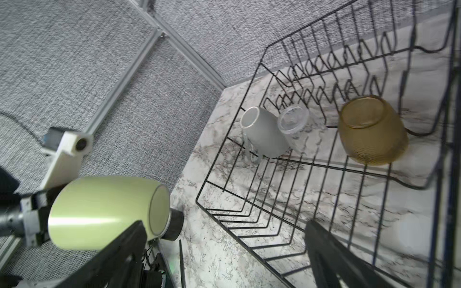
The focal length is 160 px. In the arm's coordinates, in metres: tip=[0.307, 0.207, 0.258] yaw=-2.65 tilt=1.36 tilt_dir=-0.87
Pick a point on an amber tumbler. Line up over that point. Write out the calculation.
Amber tumbler: at (373, 136)
Where the gripper would land: (354, 283)
Error right in the picture ≈ 0.109 m
Error up in the picture ≈ 0.114 m
Picture right, in the arm's axes = (cos(yaw), sin(yaw)) = (cos(-2.65), sin(-2.65)) = (-0.882, -0.472)
Picture up, in the arm's axes = (-sin(yaw), cos(yaw)) = (0.472, -0.882)
Move = error right × picture right + error up × picture up = 0.109 × (-0.882, -0.472) + 0.114 × (0.472, -0.882) = (-0.042, -0.152) m
New position = tip + move = (0.307, 0.207) + (-0.042, -0.152) = (0.265, 0.055) m
Distance to move = √((-0.042)² + (-0.152)²) = 0.158 m
Lined up already (within 0.02 m)? 0.158 ≥ 0.02, so no
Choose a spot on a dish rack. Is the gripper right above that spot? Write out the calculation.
Dish rack: at (261, 200)
Where the gripper would land: (354, 283)
Error right in the picture ≈ -0.120 m
Error up in the picture ≈ 0.153 m
Picture right, in the arm's axes = (cos(yaw), sin(yaw)) = (cos(-2.65), sin(-2.65)) = (-0.882, -0.472)
Picture up, in the arm's axes = (-sin(yaw), cos(yaw)) = (0.472, -0.882)
Move = error right × picture right + error up × picture up = -0.120 × (-0.882, -0.472) + 0.153 × (0.472, -0.882) = (0.178, -0.078) m
New position = tip + move = (0.307, 0.207) + (0.178, -0.078) = (0.485, 0.129) m
Distance to move = √(0.178² + (-0.078)²) = 0.194 m
Lined up (within 0.02 m)? 0.194 ≥ 0.02, so no
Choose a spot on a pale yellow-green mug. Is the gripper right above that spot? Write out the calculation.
Pale yellow-green mug: at (98, 205)
Where the gripper would land: (354, 283)
Error right in the picture ≈ -0.137 m
Error up in the picture ≈ 0.043 m
Picture right, in the arm's axes = (cos(yaw), sin(yaw)) = (cos(-2.65), sin(-2.65)) = (-0.882, -0.472)
Picture up, in the arm's axes = (-sin(yaw), cos(yaw)) = (0.472, -0.882)
Move = error right × picture right + error up × picture up = -0.137 × (-0.882, -0.472) + 0.043 × (0.472, -0.882) = (0.141, 0.027) m
New position = tip + move = (0.307, 0.207) + (0.141, 0.027) = (0.448, 0.234) m
Distance to move = √(0.141² + 0.027²) = 0.144 m
Lined up (within 0.02 m)? 0.144 ≥ 0.02, so no
